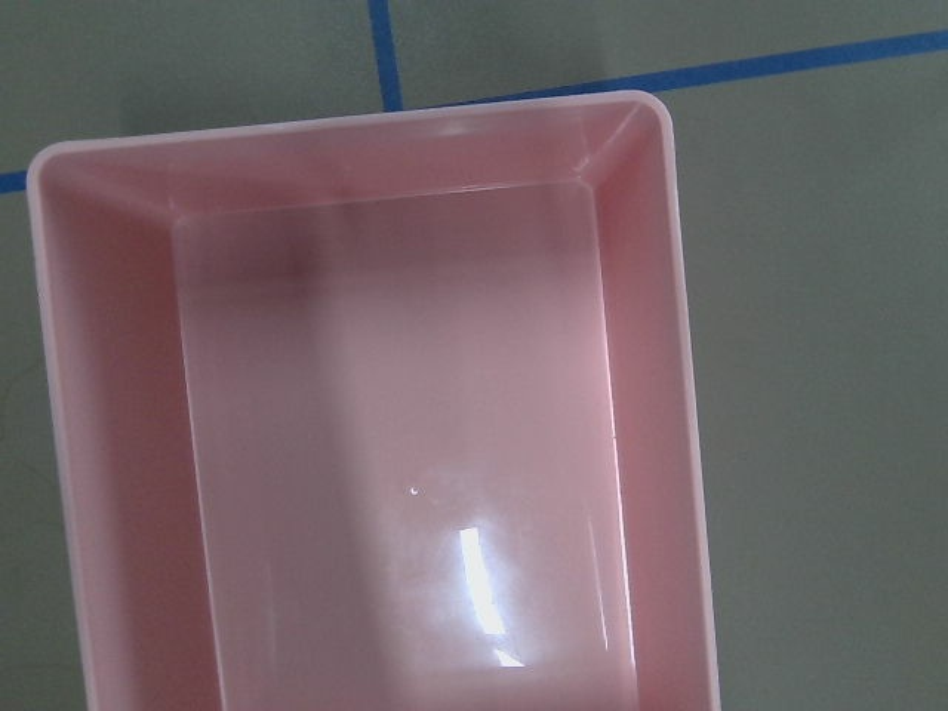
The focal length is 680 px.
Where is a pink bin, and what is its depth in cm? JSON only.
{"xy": [371, 362], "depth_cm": 36.2}
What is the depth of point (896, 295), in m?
0.37
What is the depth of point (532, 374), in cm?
36.3
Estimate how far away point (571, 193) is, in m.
0.36
